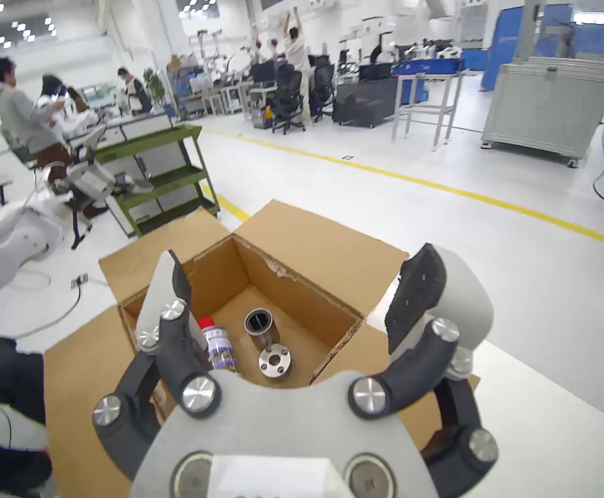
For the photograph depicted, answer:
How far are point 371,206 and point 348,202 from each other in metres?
0.212

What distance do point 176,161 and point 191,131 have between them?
1.363 ft

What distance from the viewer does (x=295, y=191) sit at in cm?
233.4

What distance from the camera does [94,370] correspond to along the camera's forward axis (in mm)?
276

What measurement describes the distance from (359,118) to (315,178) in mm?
2200

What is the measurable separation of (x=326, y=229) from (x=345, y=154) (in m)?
2.856

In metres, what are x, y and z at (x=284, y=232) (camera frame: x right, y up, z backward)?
(-0.016, 0.013, -0.421)

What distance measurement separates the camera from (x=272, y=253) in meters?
0.387

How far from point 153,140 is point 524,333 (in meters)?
2.302

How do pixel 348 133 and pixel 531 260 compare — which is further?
pixel 348 133

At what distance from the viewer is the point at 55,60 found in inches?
162.57

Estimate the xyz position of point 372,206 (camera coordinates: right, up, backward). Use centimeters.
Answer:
(68.0, 28.5, -190.3)

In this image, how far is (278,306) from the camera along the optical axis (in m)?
0.500

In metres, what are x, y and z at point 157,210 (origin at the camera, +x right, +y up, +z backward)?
(-1.122, 0.243, -1.868)

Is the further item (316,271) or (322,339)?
(322,339)

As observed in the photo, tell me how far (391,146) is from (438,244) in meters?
2.010

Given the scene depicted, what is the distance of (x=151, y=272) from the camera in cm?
40.4

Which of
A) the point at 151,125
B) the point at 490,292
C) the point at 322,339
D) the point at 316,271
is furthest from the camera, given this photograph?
the point at 151,125

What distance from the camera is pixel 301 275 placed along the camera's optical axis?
340mm

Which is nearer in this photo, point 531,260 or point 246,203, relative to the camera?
point 531,260

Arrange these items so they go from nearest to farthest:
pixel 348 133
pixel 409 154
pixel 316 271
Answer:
pixel 316 271
pixel 409 154
pixel 348 133

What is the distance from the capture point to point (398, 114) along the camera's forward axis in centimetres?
289.2

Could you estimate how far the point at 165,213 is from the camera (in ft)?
6.196
